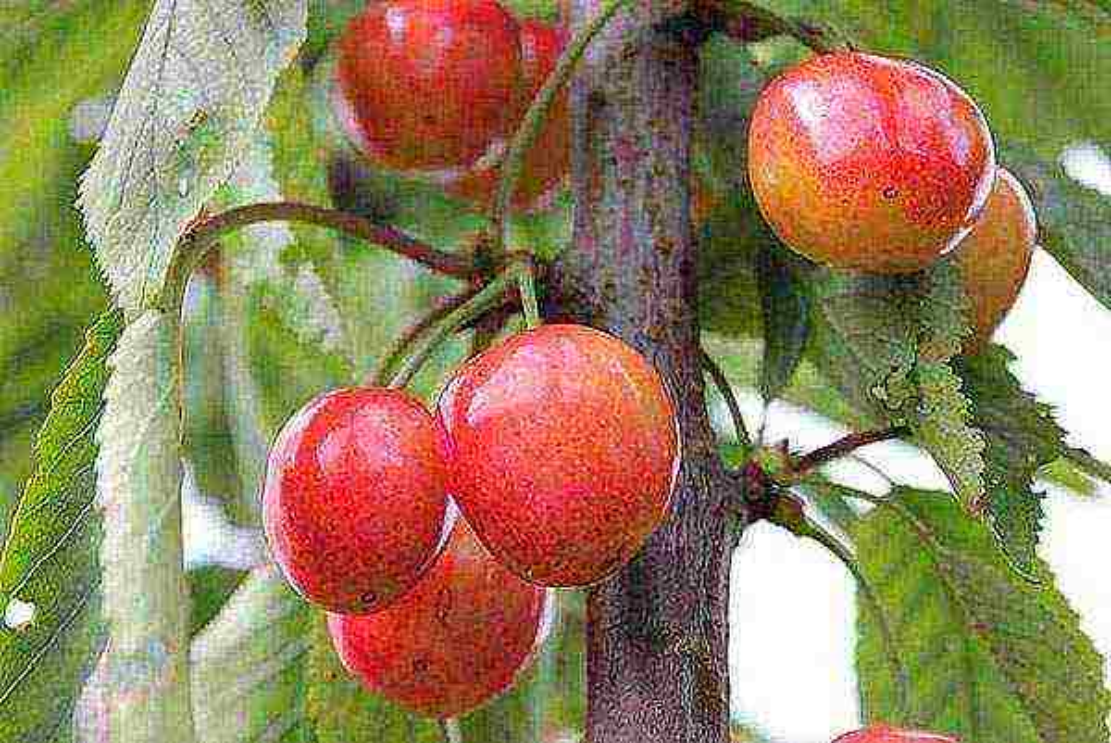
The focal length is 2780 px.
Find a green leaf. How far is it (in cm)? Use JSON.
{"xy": [904, 362], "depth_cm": 25.4}
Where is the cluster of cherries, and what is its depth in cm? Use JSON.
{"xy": [511, 488], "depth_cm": 22.9}
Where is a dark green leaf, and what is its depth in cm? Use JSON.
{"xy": [1011, 449], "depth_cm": 26.0}
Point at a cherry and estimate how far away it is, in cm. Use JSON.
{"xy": [561, 453], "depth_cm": 22.9}
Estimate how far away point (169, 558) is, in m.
0.230
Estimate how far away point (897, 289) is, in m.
0.257
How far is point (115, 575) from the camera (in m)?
0.230
